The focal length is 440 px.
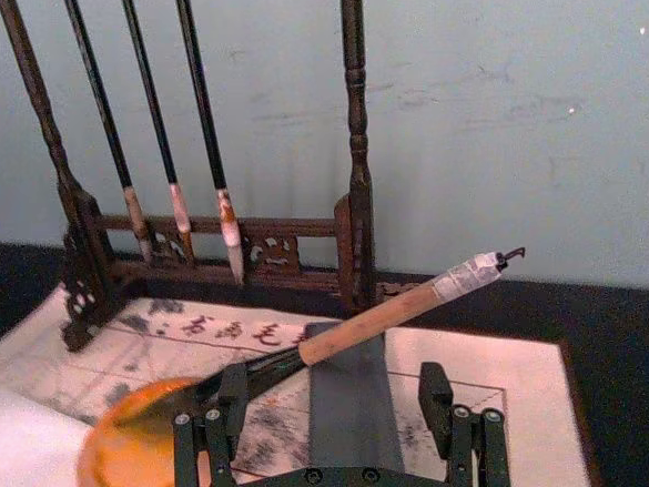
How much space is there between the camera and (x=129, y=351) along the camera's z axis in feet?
1.232

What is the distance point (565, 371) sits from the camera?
305 mm

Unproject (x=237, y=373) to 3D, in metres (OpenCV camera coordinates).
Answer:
(-0.031, 0.047, 0.157)

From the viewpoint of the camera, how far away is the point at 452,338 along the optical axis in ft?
1.135

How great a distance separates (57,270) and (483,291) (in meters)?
0.492

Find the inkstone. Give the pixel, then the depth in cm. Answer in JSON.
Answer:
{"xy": [129, 456], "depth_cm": 26.1}

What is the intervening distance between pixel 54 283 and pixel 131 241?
99 mm

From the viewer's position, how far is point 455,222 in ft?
1.351

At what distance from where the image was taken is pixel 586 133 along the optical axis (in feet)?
1.130

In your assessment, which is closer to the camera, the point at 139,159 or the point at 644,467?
the point at 644,467

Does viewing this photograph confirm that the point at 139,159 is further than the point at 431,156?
Yes

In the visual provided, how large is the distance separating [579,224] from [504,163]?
85 mm

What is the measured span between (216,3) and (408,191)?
241 millimetres

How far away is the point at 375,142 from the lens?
0.398m

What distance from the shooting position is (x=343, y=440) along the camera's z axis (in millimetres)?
204

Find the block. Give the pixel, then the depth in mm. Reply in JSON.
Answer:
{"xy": [350, 399], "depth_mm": 224}

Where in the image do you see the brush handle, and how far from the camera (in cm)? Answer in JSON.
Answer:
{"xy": [388, 312], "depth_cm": 22.6}

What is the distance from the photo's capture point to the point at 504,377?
12.03 inches

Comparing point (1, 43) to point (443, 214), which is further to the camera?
point (1, 43)

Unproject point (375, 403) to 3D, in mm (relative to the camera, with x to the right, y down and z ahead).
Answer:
(26, 80, 220)
